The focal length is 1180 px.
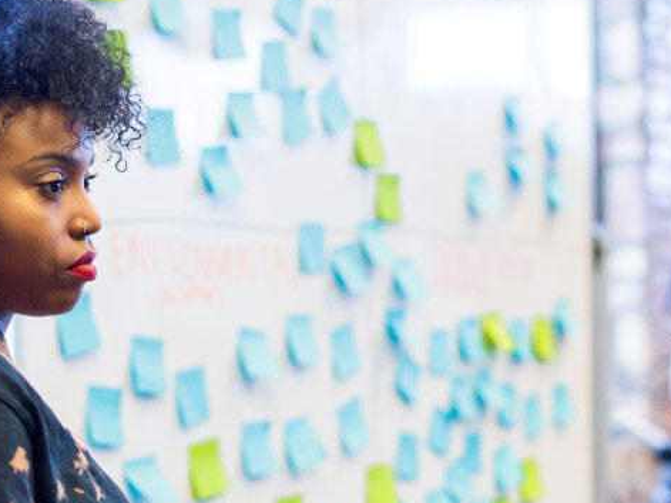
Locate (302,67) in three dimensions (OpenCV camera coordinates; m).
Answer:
(-0.05, -0.27, 1.79)

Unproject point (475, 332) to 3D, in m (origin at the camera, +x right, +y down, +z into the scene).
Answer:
(0.25, 0.15, 2.12)

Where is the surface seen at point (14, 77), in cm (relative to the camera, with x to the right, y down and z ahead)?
(-24, -13, 88)

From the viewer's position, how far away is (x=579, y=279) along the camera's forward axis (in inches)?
95.0

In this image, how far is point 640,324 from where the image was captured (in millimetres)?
3589

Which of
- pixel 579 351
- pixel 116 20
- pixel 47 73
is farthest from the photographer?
pixel 579 351

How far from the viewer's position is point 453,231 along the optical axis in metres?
2.08

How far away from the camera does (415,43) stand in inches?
78.8

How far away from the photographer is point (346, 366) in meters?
1.83

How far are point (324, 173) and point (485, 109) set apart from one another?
48 centimetres

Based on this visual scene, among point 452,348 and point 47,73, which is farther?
point 452,348

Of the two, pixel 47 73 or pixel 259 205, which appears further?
pixel 259 205

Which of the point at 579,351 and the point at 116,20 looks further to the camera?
the point at 579,351

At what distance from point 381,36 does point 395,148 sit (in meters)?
0.18

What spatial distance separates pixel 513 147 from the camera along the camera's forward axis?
2.24 metres

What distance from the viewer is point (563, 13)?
2381 millimetres

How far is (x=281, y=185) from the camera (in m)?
1.74

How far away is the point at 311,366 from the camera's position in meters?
1.78

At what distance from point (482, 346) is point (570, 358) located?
0.32 meters

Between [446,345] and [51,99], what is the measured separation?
125cm

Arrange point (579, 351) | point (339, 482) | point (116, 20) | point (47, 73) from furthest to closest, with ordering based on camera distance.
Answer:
point (579, 351) > point (339, 482) > point (116, 20) > point (47, 73)

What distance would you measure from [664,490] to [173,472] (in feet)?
7.09

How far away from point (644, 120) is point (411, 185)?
1.81m
